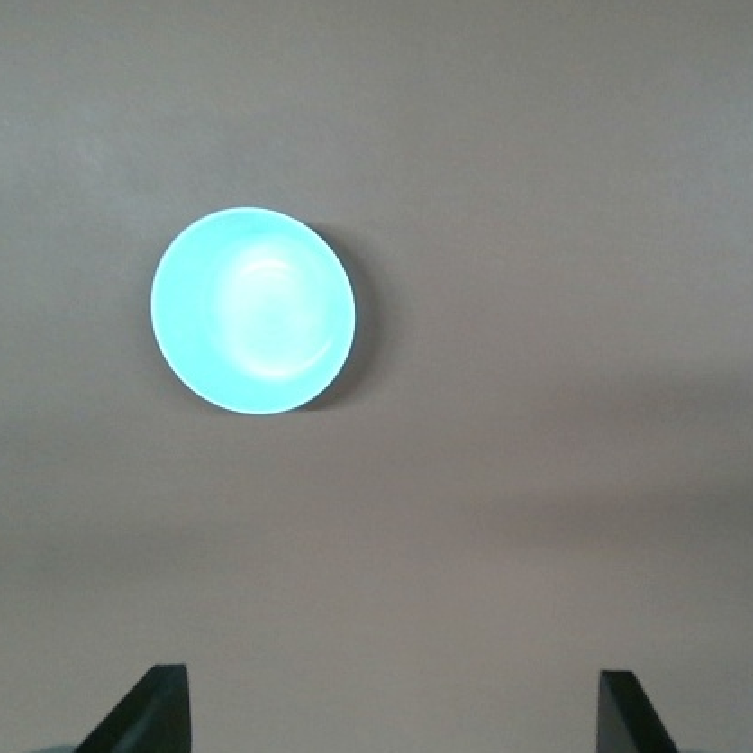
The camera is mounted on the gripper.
Tell me the distance from the camera to the blue bowl.
(A) 90.4 centimeters
(B) 384.1 centimeters
(C) 186.3 centimeters
(D) 43.8 centimeters
Answer: (D) 43.8 centimeters
Give your best guess for how wide the blue bowl is.
(A) 22.8 centimeters
(B) 11.8 centimeters
Answer: (B) 11.8 centimeters
